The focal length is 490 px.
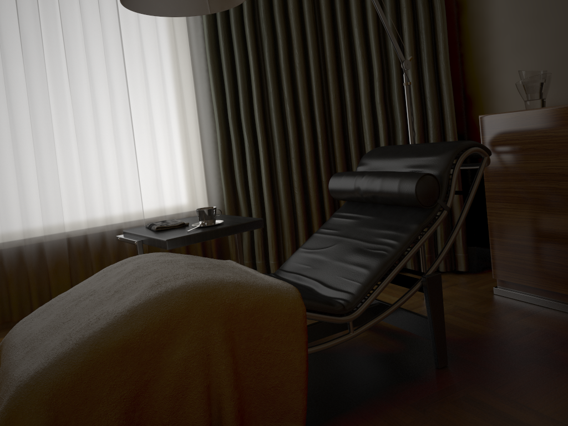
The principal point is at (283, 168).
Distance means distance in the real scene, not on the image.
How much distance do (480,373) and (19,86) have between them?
2694mm

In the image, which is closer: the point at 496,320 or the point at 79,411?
the point at 79,411

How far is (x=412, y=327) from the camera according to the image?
6.13 feet

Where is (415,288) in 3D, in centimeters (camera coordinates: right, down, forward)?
(46, 42, 174)

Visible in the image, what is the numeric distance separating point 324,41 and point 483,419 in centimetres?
223

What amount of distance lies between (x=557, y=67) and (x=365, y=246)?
1477 millimetres

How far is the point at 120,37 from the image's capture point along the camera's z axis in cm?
301

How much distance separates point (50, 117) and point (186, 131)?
801mm

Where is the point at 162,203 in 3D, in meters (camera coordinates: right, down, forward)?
(-0.77, 0.22, 3.11)

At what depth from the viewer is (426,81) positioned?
2839 mm

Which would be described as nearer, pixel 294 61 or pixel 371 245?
pixel 371 245

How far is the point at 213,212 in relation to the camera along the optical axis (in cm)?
228

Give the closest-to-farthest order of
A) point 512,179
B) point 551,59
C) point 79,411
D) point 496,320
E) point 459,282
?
point 79,411 → point 496,320 → point 512,179 → point 551,59 → point 459,282

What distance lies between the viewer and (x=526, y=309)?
222 cm

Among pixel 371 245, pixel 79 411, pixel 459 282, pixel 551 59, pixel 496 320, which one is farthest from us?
pixel 459 282

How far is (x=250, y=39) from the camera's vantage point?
121 inches

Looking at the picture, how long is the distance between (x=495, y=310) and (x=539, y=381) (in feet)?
2.16

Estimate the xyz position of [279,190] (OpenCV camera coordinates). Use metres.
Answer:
(-0.03, 0.14, 3.12)

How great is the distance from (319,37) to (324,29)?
0.30ft

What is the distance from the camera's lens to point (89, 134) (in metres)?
2.94

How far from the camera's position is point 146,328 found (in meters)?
1.26

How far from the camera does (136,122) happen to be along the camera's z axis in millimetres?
3086

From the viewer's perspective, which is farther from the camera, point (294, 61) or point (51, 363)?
point (294, 61)
